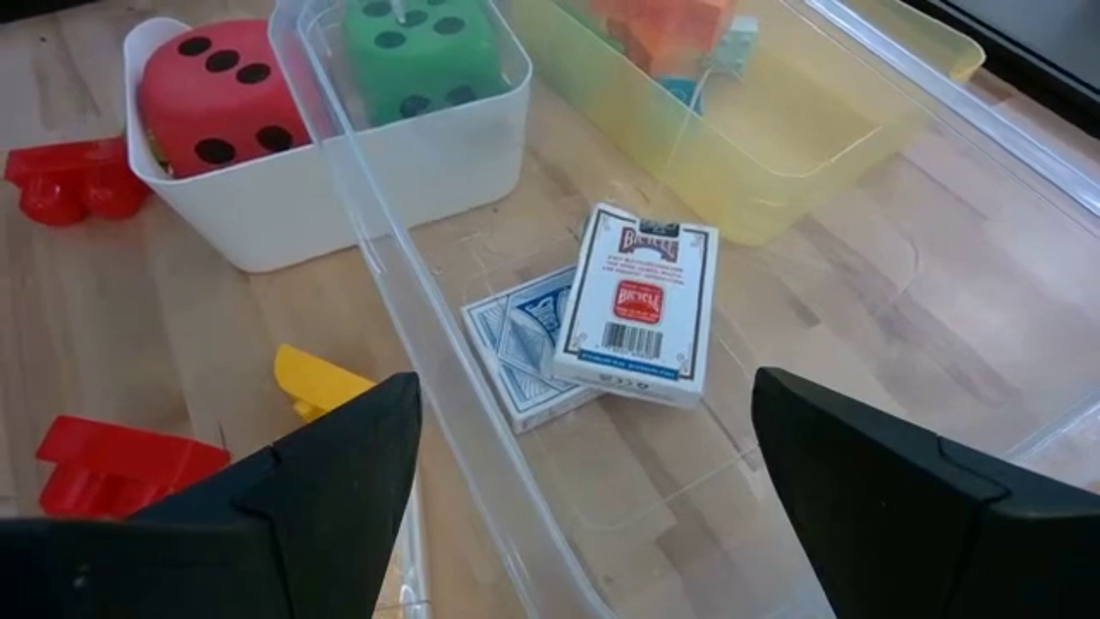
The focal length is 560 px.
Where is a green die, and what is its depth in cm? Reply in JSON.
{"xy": [421, 35], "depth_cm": 29.6}
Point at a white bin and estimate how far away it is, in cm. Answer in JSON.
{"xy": [396, 184], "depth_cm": 29.5}
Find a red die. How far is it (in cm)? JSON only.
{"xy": [224, 98], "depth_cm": 26.9}
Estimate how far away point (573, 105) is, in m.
0.392
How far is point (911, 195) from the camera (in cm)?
35.3
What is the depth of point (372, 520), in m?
0.083
